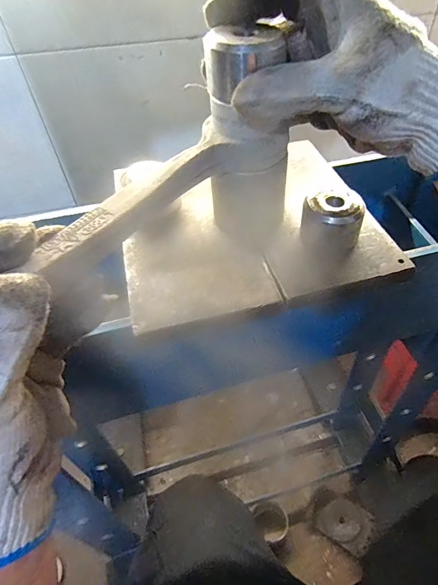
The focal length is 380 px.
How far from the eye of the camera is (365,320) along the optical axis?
89.3 cm

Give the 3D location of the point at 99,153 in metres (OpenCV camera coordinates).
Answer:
(-0.203, -0.236, 0.673)

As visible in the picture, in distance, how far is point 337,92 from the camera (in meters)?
0.203

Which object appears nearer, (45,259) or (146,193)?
(45,259)

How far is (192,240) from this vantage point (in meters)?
0.301

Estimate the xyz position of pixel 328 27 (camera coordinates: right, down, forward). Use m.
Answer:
(0.062, -0.148, 0.212)

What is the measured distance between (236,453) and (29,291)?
32.95 inches

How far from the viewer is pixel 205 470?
89.1cm

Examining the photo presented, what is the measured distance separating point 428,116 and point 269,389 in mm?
882

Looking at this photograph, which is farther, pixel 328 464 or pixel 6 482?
pixel 328 464

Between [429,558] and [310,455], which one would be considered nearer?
[429,558]

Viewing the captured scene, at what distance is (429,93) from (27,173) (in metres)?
0.656

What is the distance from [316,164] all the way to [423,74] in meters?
0.164

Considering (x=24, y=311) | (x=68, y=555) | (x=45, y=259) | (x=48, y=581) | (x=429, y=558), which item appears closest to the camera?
(x=24, y=311)

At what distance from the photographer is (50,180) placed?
69.5 cm

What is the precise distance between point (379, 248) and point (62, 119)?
0.566 m

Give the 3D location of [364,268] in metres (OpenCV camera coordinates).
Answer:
(0.103, -0.017, 0.264)

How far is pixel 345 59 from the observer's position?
202 mm

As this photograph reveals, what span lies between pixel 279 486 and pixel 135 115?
0.825 metres

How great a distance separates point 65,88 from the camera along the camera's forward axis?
1.983 feet

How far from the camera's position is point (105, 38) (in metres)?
0.565

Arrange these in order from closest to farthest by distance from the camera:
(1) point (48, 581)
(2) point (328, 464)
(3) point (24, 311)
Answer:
(3) point (24, 311), (1) point (48, 581), (2) point (328, 464)

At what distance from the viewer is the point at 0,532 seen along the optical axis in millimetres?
191
